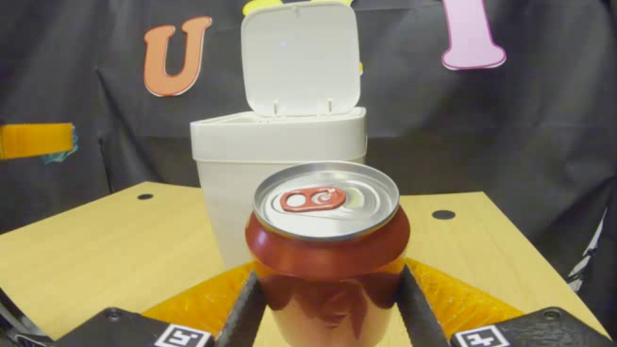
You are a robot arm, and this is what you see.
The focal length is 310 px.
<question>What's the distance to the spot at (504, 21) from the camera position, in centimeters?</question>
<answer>54.5 centimeters</answer>
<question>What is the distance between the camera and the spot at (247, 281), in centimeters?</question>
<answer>12.4 centimeters</answer>
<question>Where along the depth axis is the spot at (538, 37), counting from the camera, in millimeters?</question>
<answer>529 millimeters</answer>
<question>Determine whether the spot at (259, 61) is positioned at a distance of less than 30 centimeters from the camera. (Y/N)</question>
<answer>N</answer>
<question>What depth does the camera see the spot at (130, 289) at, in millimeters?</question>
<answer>420 millimeters</answer>
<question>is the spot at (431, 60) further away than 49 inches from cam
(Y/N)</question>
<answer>N</answer>
